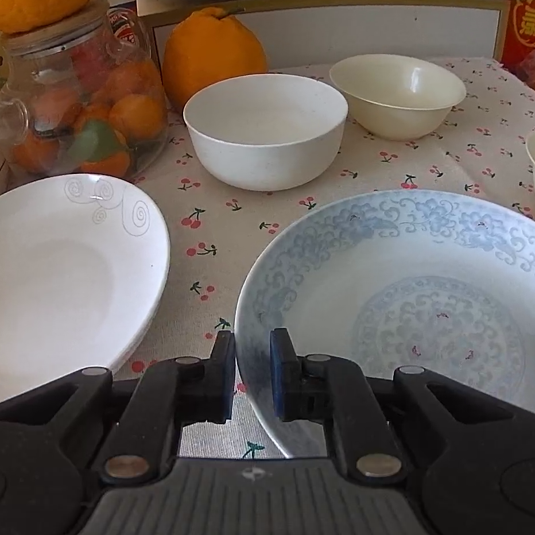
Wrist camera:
A hand reaching in from which edge of the photo is more likely to knock the blue-patterned plate @ 427,311, left or right?
(A) right
(B) left
Answer:
(A) right
If you stood opposite the camera facing the lens, which side is the white plate @ 37,276 on, right or left?
(A) left
(B) right
Answer:
(B) right
Should a centred tool travel towards or away from the left side of the frame to grab the blue-patterned plate @ 427,311?
(A) towards
(B) away from
Answer:
(B) away from
